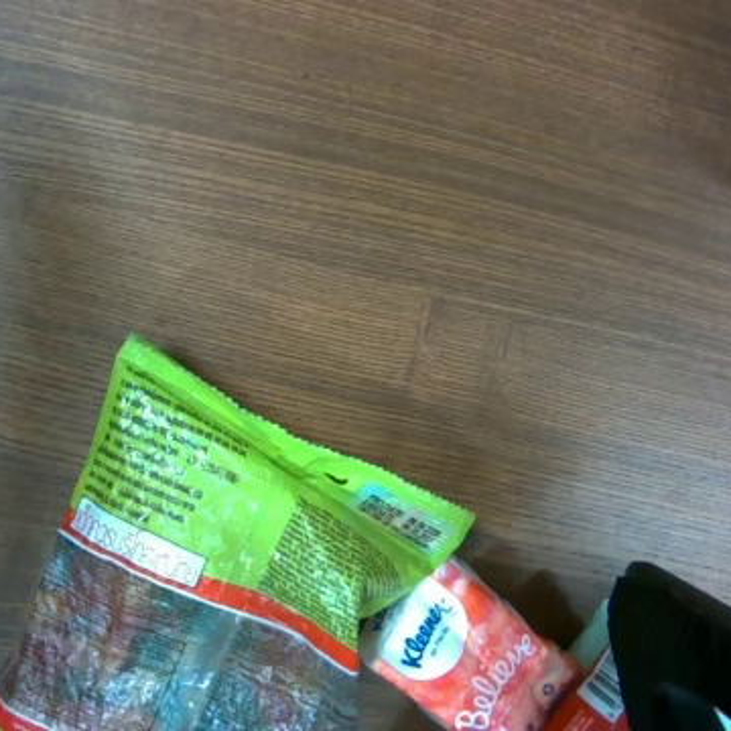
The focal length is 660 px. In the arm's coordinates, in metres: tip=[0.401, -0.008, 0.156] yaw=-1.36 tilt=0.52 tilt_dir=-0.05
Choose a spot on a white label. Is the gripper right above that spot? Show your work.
White label: at (128, 541)
Where the gripper would land: (224, 483)
Gap right in the picture ≈ -0.031 m
Gap up in the picture ≈ -0.020 m
Picture right, in the arm's axes = (cos(yaw), sin(yaw)) = (cos(-1.36), sin(-1.36)) = (0.209, -0.978)
Picture up, in the arm's axes = (-sin(yaw), cos(yaw)) = (0.978, 0.209)
Move = gap right * picture right + gap up * picture up = -0.031 * (0.209, -0.978) + (-0.020) * (0.978, 0.209) = (-0.026, 0.026) m
New position = tip + move = (0.401, -0.008) + (-0.026, 0.026) = (0.375, 0.018) m
Length of the move = sqrt((-0.026)^2 + 0.026^2) = 0.037 m
Lined up (within 0.02 m)? 0.037 >= 0.02, so no
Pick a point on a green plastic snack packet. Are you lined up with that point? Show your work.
Green plastic snack packet: at (246, 539)
Where the gripper would land: (224, 483)
Gap right in the picture ≈ 0.008 m
Gap up in the picture ≈ -0.018 m
Picture right, in the arm's axes = (cos(yaw), sin(yaw)) = (cos(-1.36), sin(-1.36)) = (0.209, -0.978)
Picture up, in the arm's axes = (-sin(yaw), cos(yaw)) = (0.978, 0.209)
Move = gap right * picture right + gap up * picture up = 0.008 * (0.209, -0.978) + (-0.018) * (0.978, 0.209) = (-0.016, -0.012) m
New position = tip + move = (0.401, -0.008) + (-0.016, -0.012) = (0.385, -0.020) m
Length of the move = sqrt((-0.016)^2 + (-0.012)^2) = 0.02000 m
Lined up (within 0.02 m)? 0.02000 >= 0.02, so no
